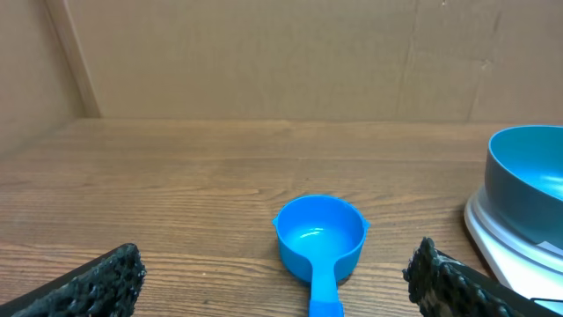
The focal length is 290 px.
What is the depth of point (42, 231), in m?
0.34
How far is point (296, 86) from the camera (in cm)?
58.3
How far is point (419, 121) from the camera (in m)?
0.59
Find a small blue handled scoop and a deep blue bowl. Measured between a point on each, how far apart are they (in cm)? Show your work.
Small blue handled scoop: at (320, 238), depth: about 31.3 cm
Deep blue bowl: at (530, 172), depth: about 32.8 cm
Offset in the image plane: about 25.7 cm
Depth offset = 32.8 - 31.3 = 1.5 cm
Total distance = sqrt(offset in the image plane^2 + depth offset^2) = sqrt(25.7^2 + 1.5^2) = 25.7 cm
